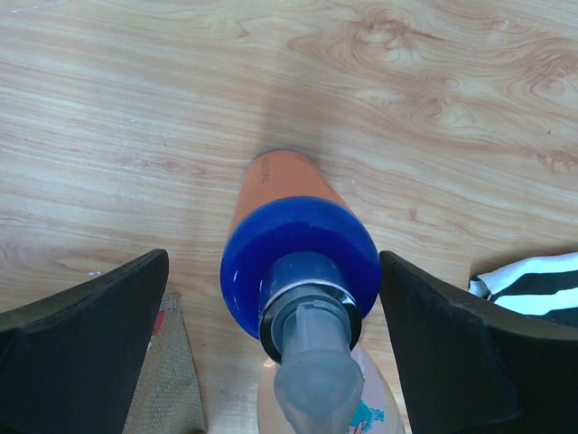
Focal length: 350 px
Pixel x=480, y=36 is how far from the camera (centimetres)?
Approximately 22.3 centimetres
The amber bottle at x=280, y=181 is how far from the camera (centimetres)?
Approximately 14.6 centimetres
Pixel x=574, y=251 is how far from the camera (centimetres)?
Approximately 27.6 centimetres
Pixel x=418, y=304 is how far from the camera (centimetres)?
Approximately 10.3 centimetres
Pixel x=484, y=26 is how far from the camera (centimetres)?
Approximately 22.2 centimetres
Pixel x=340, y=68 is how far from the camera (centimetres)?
Approximately 22.4 centimetres
